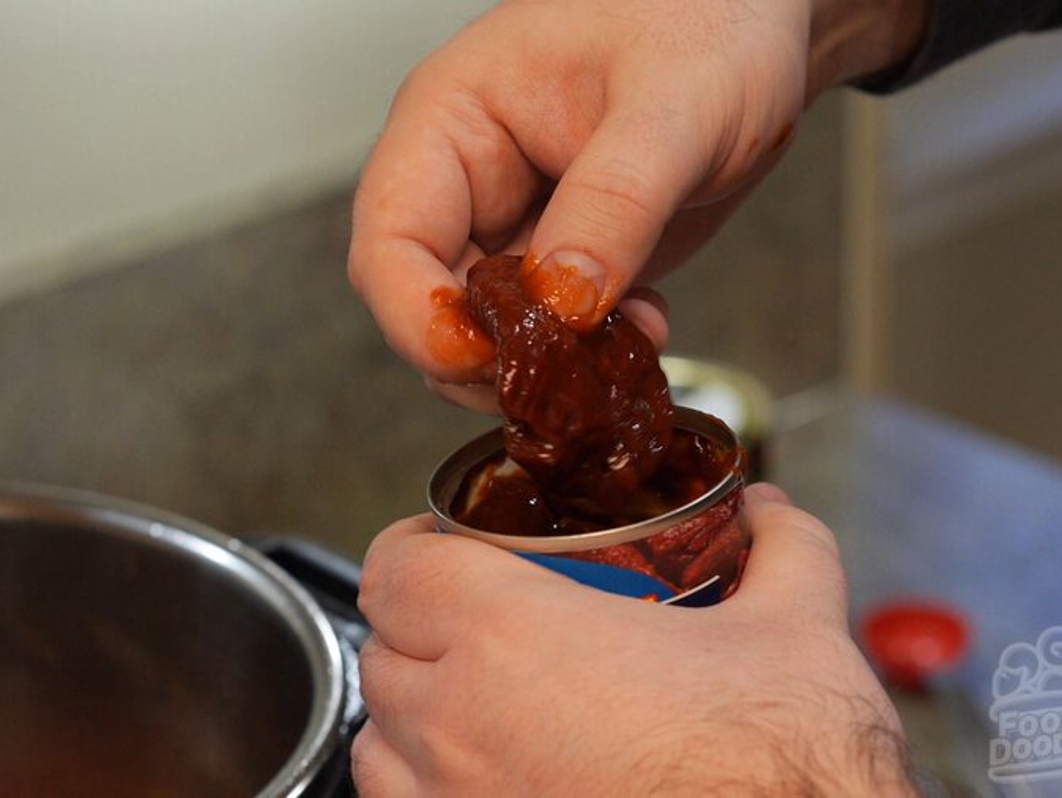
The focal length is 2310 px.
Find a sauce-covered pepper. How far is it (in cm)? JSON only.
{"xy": [575, 420], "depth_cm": 49.2}
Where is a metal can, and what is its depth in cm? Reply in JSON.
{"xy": [631, 549], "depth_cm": 47.4}
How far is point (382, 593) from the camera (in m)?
0.52
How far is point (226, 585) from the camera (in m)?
0.60
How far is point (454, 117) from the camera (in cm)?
59.5
